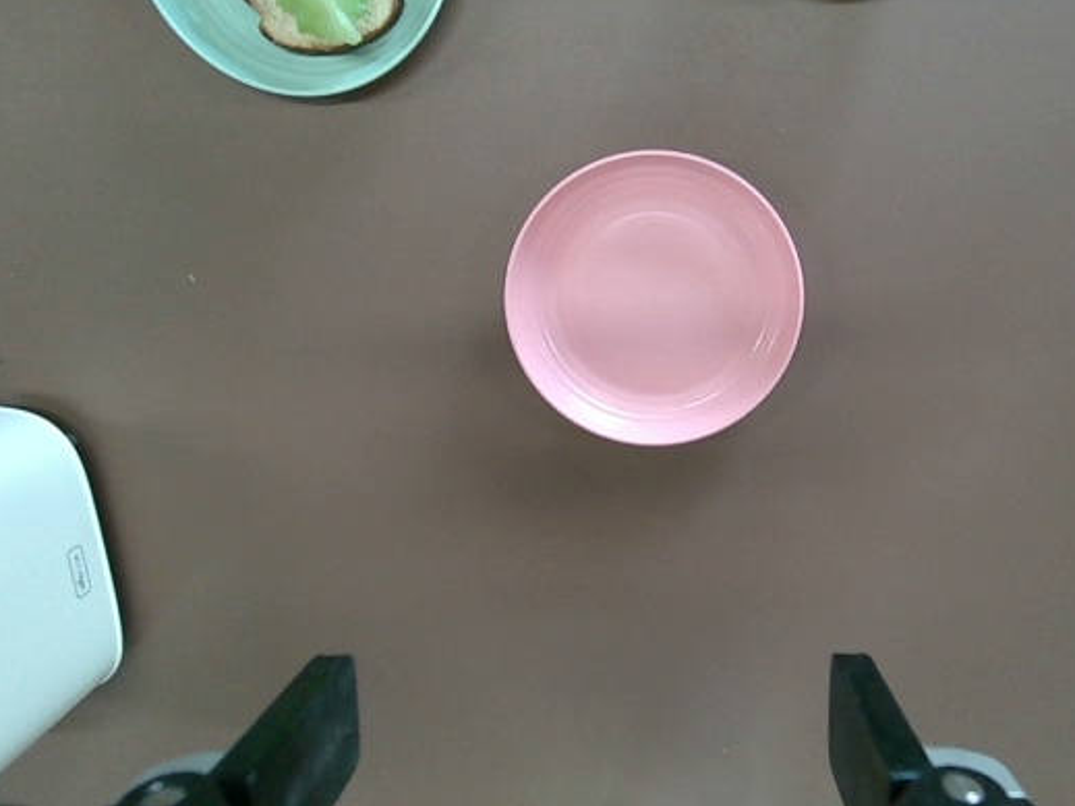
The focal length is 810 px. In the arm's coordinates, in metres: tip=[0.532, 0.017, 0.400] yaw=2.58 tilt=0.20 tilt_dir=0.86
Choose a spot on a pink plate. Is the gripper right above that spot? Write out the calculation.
Pink plate: at (655, 297)
Spot straight below the gripper: (647, 292)
Offset right in the picture: about 0.006 m
Offset up in the picture: about -0.003 m
Picture right, in the arm's axes = (cos(yaw), sin(yaw)) = (cos(2.58), sin(2.58)) = (-0.846, 0.533)
Picture up, in the arm's axes = (-sin(yaw), cos(yaw)) = (-0.533, -0.846)
Move = offset right * picture right + offset up * picture up = 0.006 * (-0.846, 0.533) + (-0.003) * (-0.533, -0.846) = (-0.003, 0.006) m
New position = tip + move = (0.532, 0.017) + (-0.003, 0.006) = (0.529, 0.023) m
Distance to move = sqrt((-0.003)^2 + 0.006^2) = 0.007 m
Lined up (within 0.02 m)? 0.007 < 0.02, so yes
